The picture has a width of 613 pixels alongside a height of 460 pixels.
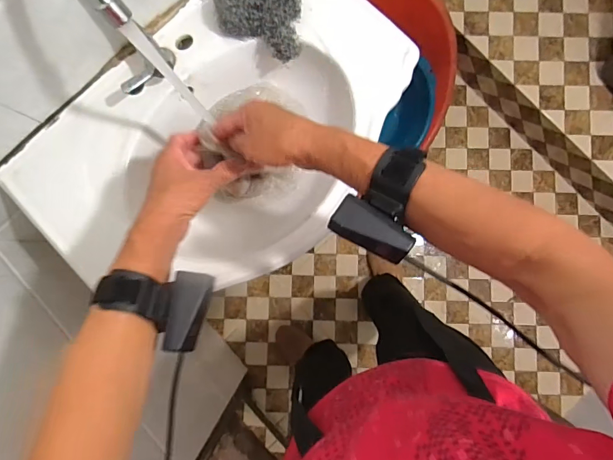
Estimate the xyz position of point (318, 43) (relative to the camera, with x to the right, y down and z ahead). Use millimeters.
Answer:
(19, -286, 597)

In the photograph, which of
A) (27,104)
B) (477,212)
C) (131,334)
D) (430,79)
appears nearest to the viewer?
(477,212)

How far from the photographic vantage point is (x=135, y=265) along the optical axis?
36.0 cm

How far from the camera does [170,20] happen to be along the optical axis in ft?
2.023

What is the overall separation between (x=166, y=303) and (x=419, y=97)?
1.077 metres

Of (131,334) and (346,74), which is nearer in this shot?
(131,334)

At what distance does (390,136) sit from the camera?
1305 millimetres

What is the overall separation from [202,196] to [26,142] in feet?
1.284

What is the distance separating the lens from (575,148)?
3.630 feet

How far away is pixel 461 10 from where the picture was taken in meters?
1.111

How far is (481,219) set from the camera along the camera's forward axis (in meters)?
0.300

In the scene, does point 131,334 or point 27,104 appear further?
point 27,104

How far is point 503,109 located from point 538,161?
20.3cm

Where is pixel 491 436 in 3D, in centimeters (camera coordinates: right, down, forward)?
(10.6, 11.7, 22.5)

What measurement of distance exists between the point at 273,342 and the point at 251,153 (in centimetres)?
102.3

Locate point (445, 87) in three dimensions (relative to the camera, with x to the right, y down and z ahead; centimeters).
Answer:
(42.2, -43.1, 116.5)

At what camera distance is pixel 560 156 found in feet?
3.847

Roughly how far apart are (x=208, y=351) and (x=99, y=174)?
79.4 centimetres

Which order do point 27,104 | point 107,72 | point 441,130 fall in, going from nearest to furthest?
point 27,104
point 107,72
point 441,130

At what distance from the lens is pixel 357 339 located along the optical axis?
1282 mm

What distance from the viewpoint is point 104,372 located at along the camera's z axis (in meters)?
0.317

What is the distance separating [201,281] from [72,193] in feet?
1.184

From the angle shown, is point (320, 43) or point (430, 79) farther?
point (430, 79)
